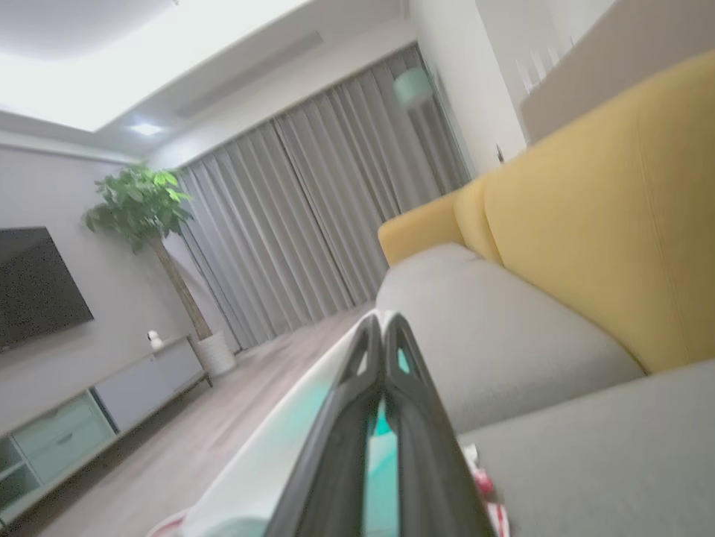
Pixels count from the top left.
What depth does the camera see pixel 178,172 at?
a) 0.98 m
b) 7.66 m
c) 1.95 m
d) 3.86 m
d) 3.86 m
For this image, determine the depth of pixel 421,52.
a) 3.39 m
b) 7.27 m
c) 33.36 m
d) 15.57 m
a) 3.39 m
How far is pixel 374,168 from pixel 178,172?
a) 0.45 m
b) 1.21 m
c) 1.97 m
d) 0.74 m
c) 1.97 m
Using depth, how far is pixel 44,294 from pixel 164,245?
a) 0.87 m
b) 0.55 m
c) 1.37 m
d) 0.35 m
c) 1.37 m
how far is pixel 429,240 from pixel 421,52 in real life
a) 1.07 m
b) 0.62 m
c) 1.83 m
c) 1.83 m
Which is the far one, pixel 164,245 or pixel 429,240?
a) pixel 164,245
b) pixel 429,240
a) pixel 164,245
